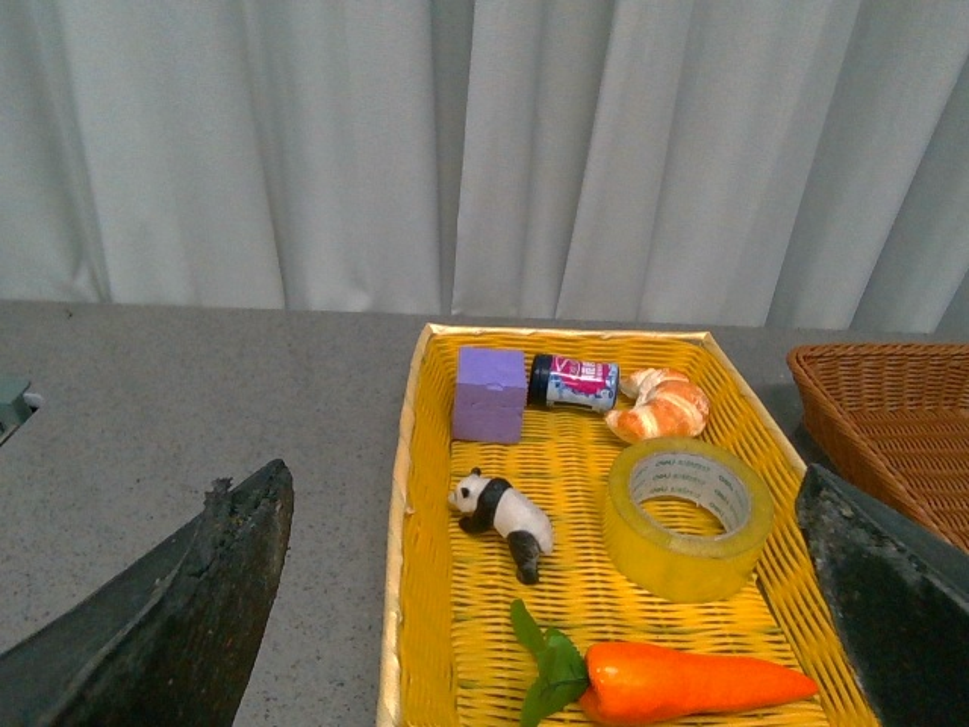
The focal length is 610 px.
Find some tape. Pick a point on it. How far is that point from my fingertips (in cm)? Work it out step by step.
Where the fingertips would meet: pixel (545, 482), depth ≈ 10.2 cm
Tape: pixel (688, 568), depth ≈ 38.0 cm
Forward = object depth - fingertip depth = 38.0 - 10.2 = 27.8 cm
Right of the fingertips ≈ 11.9 cm
Down from the fingertips ≈ 10.6 cm
Straight-line distance = √(forward² + right² + down²) = √(27.8² + 11.9² + 10.6²) = 32.0 cm
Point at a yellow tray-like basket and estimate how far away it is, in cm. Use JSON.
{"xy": [456, 667], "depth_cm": 34.7}
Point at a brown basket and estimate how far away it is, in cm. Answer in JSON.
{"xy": [886, 405], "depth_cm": 59.4}
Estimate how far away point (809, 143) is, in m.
0.64
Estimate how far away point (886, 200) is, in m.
0.67
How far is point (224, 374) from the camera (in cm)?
59.7
